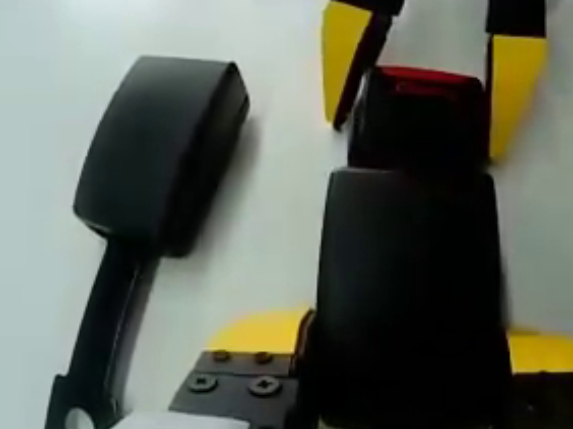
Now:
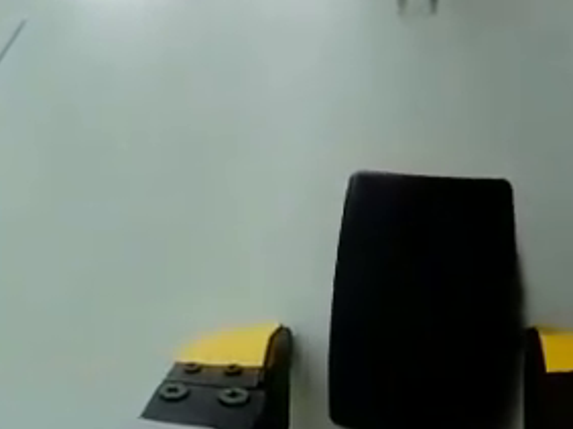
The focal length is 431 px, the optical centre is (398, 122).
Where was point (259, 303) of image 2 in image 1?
[83, 151]
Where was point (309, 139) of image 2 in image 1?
[154, 52]
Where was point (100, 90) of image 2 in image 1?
[37, 24]
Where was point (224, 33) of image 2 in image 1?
out of view
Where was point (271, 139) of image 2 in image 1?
[130, 52]
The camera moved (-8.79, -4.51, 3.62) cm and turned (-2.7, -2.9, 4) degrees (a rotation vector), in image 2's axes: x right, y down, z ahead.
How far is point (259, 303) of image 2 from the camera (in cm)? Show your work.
Same point in image 1: (83, 151)
Lens distortion: too large to triangulate
Depth ≈ 12.9 cm
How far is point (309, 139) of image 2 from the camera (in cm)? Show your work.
Same point in image 1: (154, 52)
Lens distortion: too large to triangulate
Depth ≈ 17.2 cm
